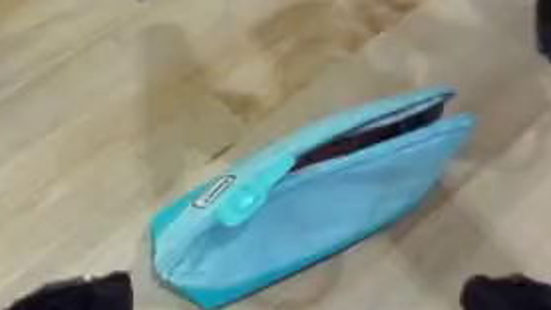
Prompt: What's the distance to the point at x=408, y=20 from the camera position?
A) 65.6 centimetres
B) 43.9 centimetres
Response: A

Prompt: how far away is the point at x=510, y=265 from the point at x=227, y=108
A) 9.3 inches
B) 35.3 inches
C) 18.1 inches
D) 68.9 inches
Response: A

